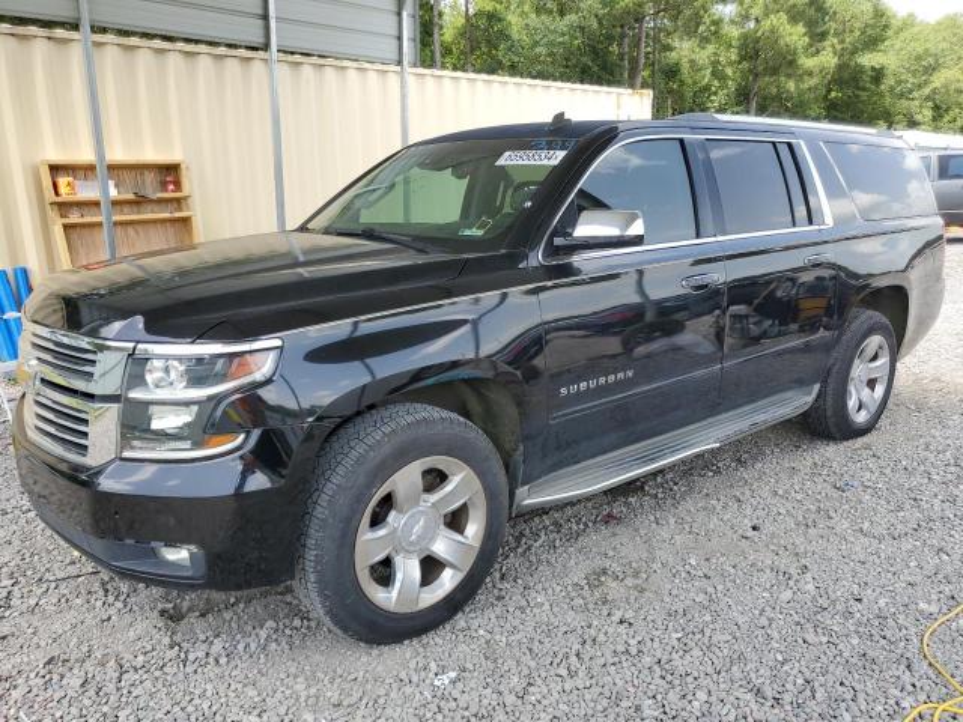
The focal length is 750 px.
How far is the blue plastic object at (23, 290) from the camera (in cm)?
637.5
